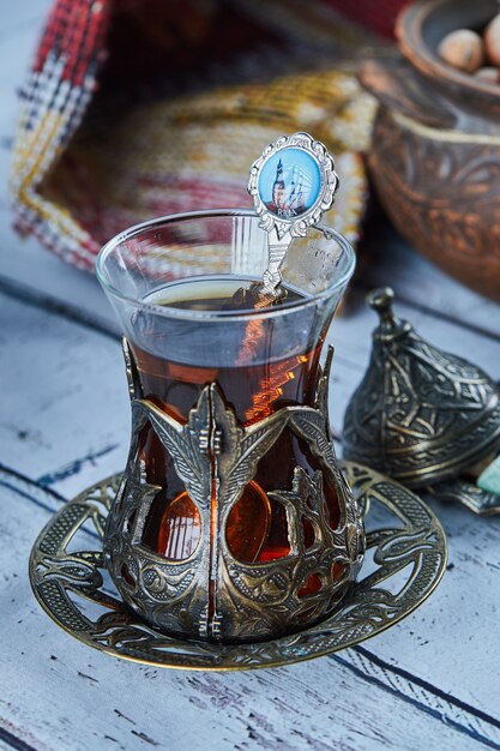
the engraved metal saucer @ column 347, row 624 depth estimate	17.0 in
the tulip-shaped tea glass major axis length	4.0 in
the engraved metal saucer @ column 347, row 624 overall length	4.0 in
